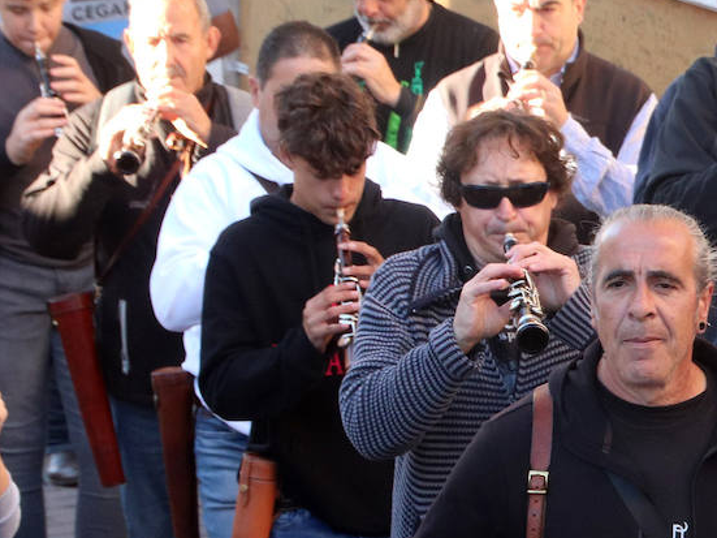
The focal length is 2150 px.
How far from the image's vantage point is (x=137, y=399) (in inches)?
279

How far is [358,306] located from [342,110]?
0.57 meters

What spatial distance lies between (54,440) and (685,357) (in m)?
6.74

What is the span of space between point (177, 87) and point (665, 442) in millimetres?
3254

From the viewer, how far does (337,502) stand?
5.51 metres

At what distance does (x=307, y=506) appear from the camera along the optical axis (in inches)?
219

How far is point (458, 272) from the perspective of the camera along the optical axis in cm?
505

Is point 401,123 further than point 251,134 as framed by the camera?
Yes

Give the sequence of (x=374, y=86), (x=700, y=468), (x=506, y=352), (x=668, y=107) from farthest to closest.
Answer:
1. (x=374, y=86)
2. (x=668, y=107)
3. (x=506, y=352)
4. (x=700, y=468)

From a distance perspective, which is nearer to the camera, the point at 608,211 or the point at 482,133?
the point at 482,133

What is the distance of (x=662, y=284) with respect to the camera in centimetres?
423

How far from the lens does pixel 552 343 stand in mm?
4901

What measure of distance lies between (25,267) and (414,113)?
59.2 inches

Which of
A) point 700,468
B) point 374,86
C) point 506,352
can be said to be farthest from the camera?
point 374,86

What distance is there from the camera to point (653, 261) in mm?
4238

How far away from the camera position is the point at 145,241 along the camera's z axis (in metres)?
7.10

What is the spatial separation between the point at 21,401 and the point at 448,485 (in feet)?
12.3

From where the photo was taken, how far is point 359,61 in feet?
24.2

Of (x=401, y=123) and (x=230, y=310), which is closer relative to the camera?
(x=230, y=310)

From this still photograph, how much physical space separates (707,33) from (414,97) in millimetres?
2856

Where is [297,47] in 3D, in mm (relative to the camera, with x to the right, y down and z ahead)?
(-188, -687, 6722)

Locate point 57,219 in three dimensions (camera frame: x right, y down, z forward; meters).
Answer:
(-0.98, -0.16, 7.13)

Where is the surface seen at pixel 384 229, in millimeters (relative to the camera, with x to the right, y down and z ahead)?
(70, -105, 5772)
